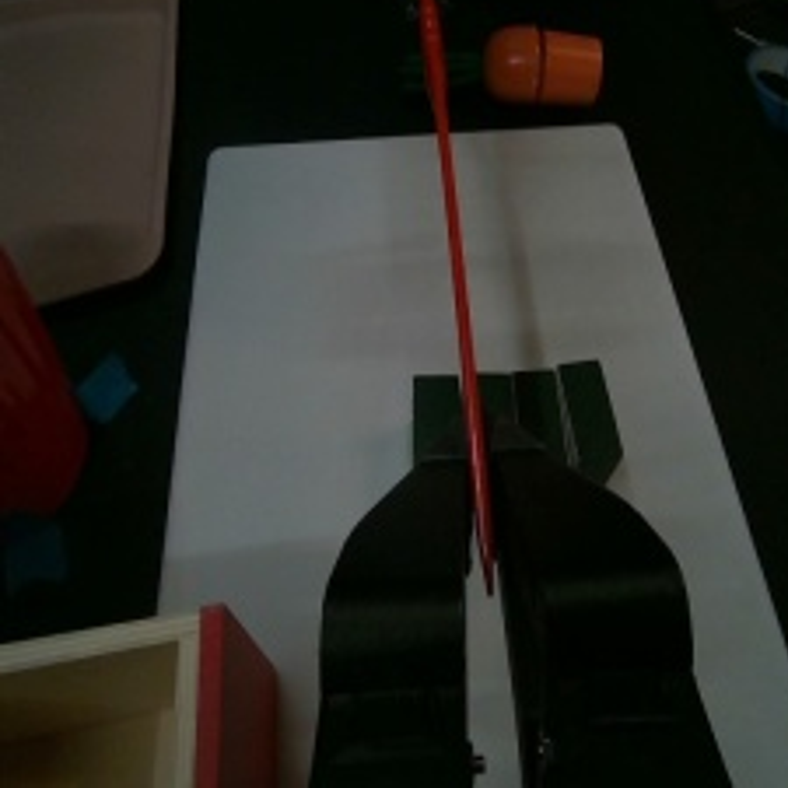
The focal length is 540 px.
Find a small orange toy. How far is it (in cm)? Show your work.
Pixel: (544, 57)
Edge pixels: (485, 64), (600, 64)
Size in pixels = 600 - 485 = 115 px
True size ≈ 7.5 cm
Distance from the camera = focal length · true size / size in pixels = 540 · 7.5 / 115 = 35.2 cm
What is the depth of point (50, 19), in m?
0.380
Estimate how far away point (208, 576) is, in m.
0.245
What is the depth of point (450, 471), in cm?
10.4
